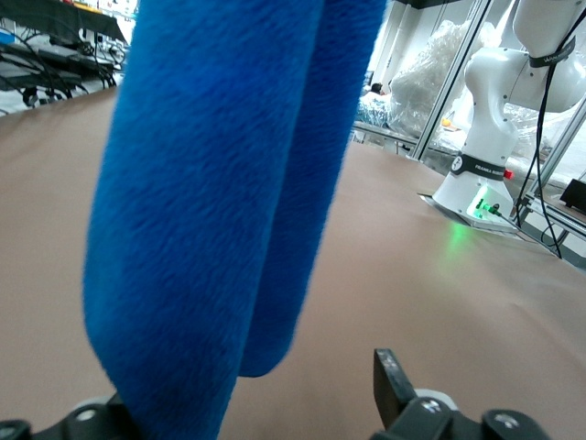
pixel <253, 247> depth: 9 cm
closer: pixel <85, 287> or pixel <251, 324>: pixel <85, 287>
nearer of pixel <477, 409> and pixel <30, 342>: pixel <30, 342>
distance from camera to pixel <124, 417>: 10 cm
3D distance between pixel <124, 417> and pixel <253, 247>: 7 cm
